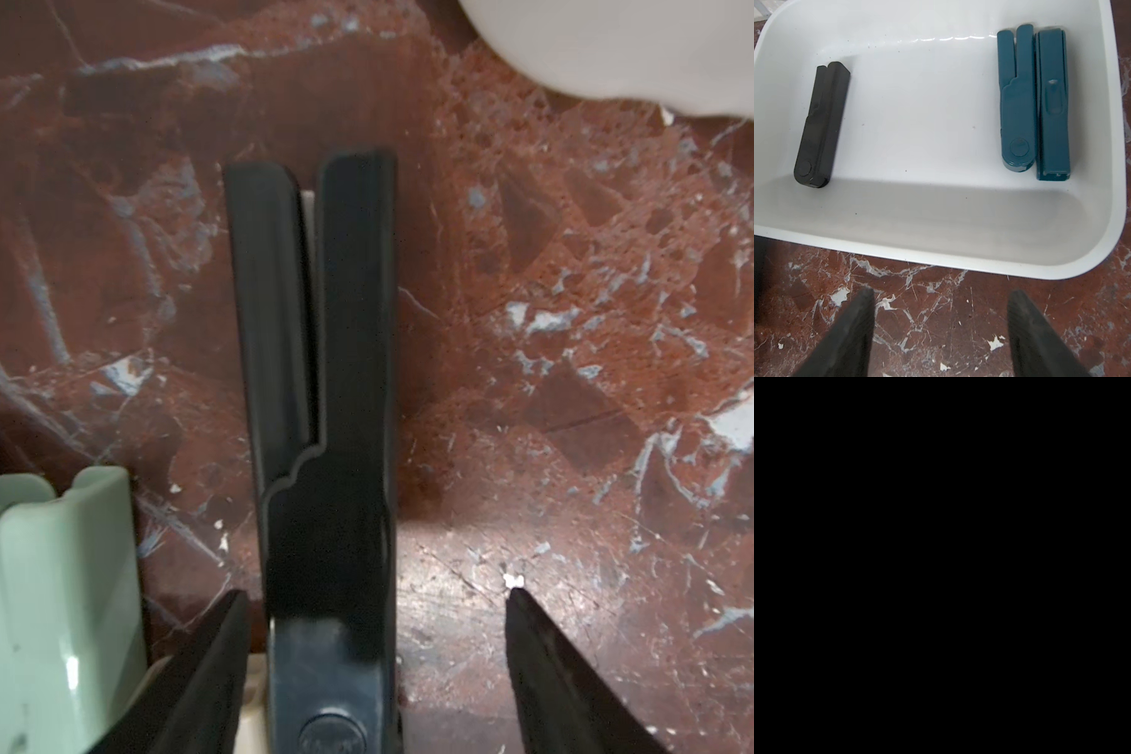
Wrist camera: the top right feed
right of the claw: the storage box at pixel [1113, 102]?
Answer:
Yes
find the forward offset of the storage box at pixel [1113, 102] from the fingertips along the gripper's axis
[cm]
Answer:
11.7cm
